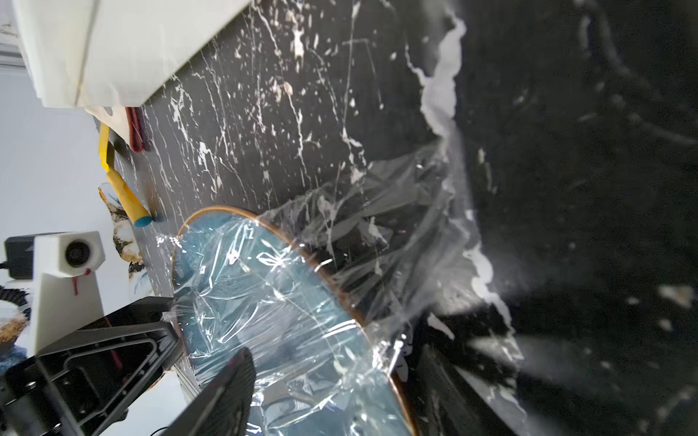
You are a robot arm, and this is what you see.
which is deeper the surface at [125, 290] or the surface at [220, 156]

The surface at [125, 290].

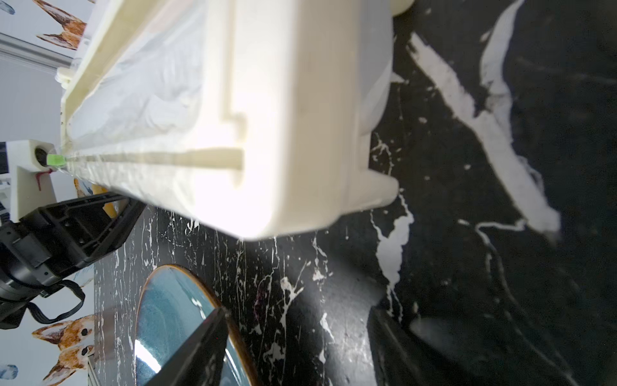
which is deeper the surface at [386, 281] or the surface at [489, 118]

The surface at [386, 281].

